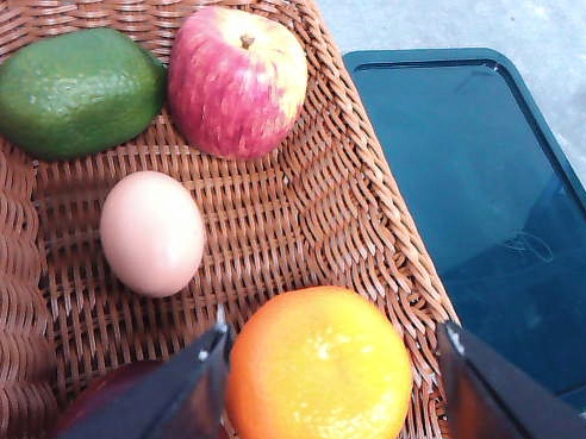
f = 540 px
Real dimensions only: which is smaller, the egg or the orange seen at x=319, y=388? the egg
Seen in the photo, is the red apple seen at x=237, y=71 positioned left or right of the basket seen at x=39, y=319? right
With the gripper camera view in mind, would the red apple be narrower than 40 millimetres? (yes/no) no
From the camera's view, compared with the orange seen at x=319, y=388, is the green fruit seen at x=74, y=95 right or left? left
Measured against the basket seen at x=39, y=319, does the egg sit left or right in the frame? right
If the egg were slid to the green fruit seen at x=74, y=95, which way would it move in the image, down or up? up
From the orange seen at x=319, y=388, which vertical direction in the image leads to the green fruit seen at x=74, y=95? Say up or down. up
